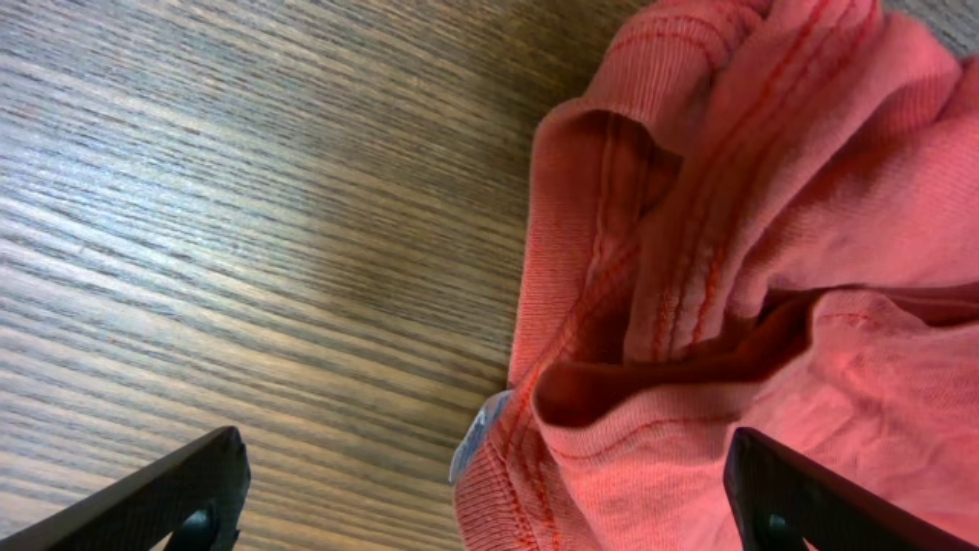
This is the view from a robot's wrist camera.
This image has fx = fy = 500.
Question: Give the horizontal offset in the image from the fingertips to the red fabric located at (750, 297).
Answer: Just about 53 mm right.

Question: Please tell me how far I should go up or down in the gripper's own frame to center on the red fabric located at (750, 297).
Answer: Move the gripper 25 mm up.

